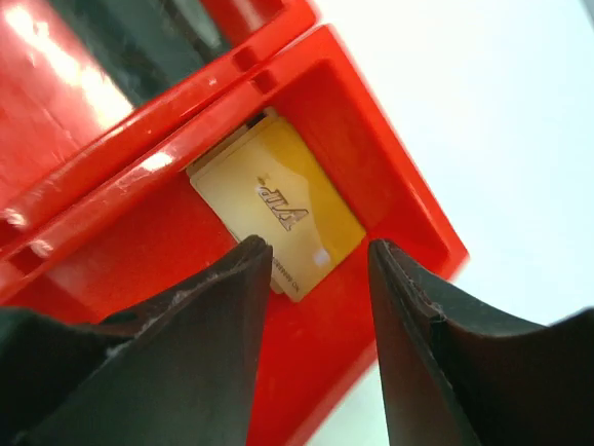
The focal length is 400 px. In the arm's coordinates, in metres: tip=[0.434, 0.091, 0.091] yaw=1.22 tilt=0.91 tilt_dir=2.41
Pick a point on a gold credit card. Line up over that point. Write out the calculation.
Gold credit card: at (265, 184)
Spot straight below the gripper: (265, 226)
Gap right in the picture ≈ 0.000 m
Gap up in the picture ≈ 0.022 m
Picture right, in the arm's axes = (cos(yaw), sin(yaw)) = (cos(1.22), sin(1.22)) = (0.344, 0.939)
Picture up, in the arm's axes = (-sin(yaw), cos(yaw)) = (-0.939, 0.344)
Move = gap right * picture right + gap up * picture up = 0.000 * (0.344, 0.939) + 0.022 * (-0.939, 0.344) = (-0.021, 0.008) m
Goal = tip + move = (0.434, 0.091) + (-0.021, 0.008) = (0.413, 0.099) m
Distance to move = sqrt((-0.021)^2 + 0.008^2) = 0.022 m
Lined up before the move (within 0.02 m)? 0.022 >= 0.02, so no
